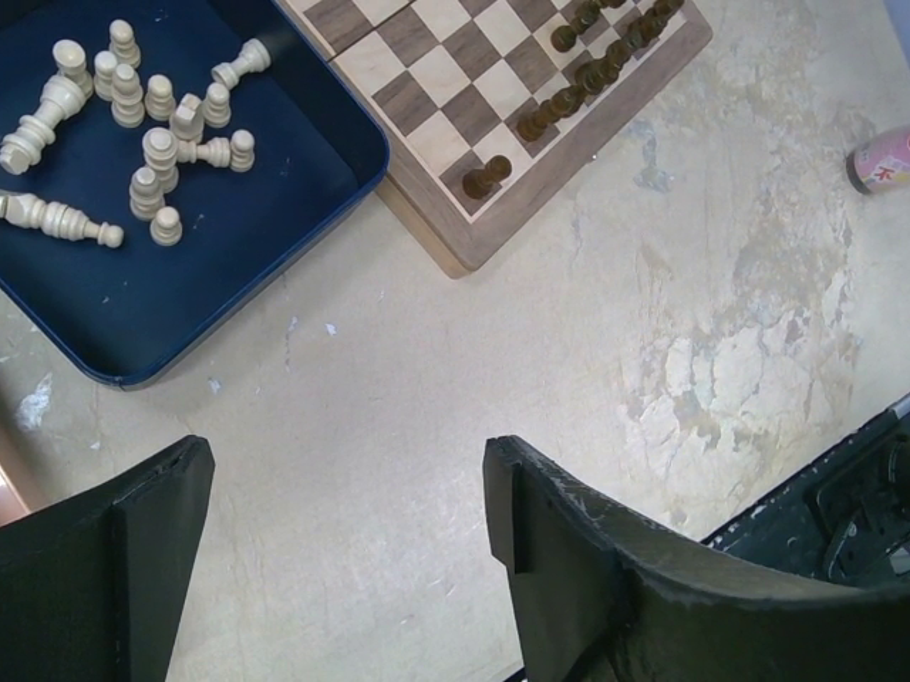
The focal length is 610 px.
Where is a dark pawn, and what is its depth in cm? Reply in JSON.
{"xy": [481, 181], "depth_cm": 34.7}
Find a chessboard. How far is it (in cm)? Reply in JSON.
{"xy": [451, 64], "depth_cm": 36.7}
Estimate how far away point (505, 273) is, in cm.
39.3
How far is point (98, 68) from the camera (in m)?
0.297
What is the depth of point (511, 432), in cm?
38.1
